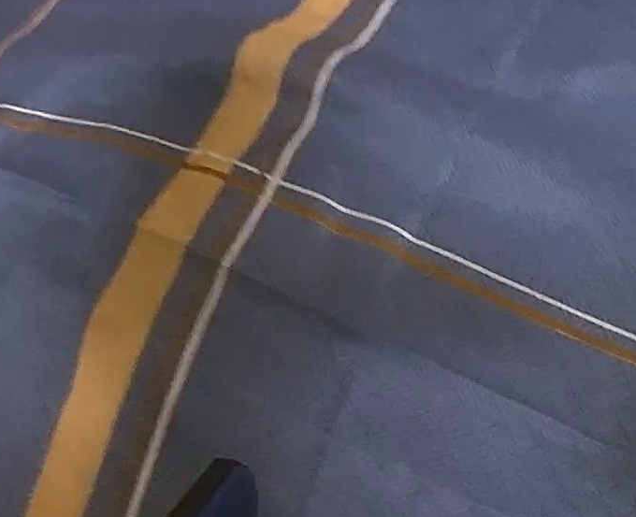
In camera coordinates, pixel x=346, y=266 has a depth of 8.2 inches.
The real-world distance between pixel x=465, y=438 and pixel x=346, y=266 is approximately 2.9 inches.
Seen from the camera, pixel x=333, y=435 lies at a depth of 7.2 inches.
